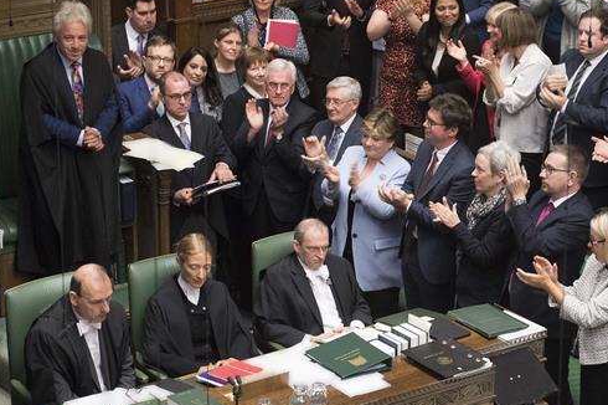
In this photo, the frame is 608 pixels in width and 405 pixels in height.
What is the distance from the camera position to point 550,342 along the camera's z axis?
7027 mm

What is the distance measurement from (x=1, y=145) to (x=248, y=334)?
6.24 ft

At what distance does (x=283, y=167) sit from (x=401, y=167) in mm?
667

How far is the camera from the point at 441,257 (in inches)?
293

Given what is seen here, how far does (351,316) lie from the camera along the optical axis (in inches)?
279

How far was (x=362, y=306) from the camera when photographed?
7.15 metres

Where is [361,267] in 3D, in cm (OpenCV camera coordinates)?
(25, 29, 773)

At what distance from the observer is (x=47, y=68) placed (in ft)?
25.4

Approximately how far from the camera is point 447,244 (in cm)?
742

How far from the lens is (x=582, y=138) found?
815 cm

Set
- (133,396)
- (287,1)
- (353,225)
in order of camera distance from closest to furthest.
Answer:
(133,396)
(353,225)
(287,1)

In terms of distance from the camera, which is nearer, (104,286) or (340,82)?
(104,286)

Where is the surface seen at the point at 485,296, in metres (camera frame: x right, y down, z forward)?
(0.76, 0.39, 7.30)

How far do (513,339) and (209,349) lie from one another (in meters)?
1.26

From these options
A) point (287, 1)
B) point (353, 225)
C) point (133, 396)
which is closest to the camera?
point (133, 396)

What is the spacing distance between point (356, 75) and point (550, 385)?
3351 millimetres

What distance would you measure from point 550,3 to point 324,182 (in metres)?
1.93

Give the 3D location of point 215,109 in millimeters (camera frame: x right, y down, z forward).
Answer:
(-424, -443, 8422)

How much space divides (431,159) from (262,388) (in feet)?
6.35

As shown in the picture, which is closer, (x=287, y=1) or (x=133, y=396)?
(x=133, y=396)

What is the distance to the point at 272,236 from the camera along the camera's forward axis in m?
7.51

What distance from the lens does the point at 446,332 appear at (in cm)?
635

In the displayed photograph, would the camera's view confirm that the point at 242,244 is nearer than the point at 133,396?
No
